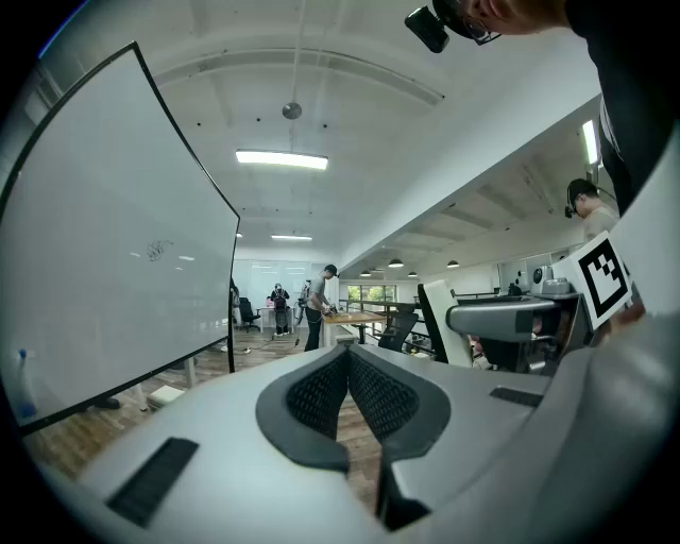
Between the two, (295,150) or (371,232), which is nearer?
(295,150)

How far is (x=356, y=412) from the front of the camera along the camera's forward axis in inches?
49.52

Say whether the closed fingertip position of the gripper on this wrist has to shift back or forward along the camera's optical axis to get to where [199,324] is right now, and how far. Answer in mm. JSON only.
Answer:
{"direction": "forward", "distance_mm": 543}

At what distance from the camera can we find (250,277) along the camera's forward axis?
527.8 centimetres

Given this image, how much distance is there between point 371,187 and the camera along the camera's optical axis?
370.4 centimetres

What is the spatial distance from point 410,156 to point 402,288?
4816mm

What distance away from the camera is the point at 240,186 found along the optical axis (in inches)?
129.40

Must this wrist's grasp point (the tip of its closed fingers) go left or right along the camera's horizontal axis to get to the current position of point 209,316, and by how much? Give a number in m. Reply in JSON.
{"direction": "left", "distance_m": 0.783}

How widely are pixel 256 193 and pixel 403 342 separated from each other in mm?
4591

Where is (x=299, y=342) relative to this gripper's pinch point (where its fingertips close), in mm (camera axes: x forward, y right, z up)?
(3414, -1018, -1696)

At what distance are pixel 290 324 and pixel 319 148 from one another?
472.6cm

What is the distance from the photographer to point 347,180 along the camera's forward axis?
3.45m

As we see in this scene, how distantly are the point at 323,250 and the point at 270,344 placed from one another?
4020mm

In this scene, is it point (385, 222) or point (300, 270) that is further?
point (300, 270)

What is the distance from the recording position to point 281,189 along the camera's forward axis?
367.3cm

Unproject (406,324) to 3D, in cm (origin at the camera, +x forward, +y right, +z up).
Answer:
(193.0, 83.8, -72.3)

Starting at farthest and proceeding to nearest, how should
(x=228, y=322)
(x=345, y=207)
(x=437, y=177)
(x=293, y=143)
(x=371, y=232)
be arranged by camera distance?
(x=345, y=207) > (x=371, y=232) > (x=293, y=143) > (x=437, y=177) > (x=228, y=322)

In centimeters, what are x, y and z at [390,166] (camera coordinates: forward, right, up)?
(290.8, 100.8, 213.3)

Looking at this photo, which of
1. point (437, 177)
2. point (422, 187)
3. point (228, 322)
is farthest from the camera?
point (422, 187)

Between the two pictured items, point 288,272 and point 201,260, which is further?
point 288,272

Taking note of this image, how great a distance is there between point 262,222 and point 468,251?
8.29m

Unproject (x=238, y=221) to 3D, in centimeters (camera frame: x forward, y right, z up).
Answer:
(112.6, -82.8, 38.2)

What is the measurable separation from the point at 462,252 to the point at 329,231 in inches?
227.19

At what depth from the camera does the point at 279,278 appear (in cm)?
560.3

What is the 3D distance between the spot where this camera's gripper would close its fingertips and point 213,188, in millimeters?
1080

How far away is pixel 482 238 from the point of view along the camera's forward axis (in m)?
5.23

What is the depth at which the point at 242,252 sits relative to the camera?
17.466 feet
